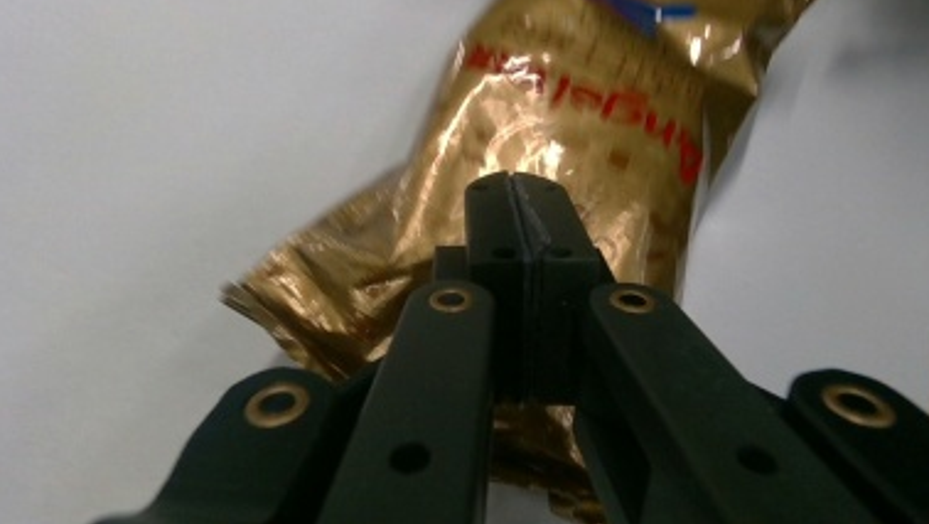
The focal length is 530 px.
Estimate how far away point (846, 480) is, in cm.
5.3
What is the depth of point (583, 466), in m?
0.089
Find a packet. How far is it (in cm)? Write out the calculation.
Position in the image: (598, 89)
Edges: (448, 69), (677, 274)
Apparent size = √((677 - 448)² + (274 - 69)²) = 307 px
Real size ≈ 7.4 cm
Depth = focal length · real size / apparent size = 530 · 7.4 / 307 = 12.8 cm
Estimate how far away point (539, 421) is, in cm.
9.1
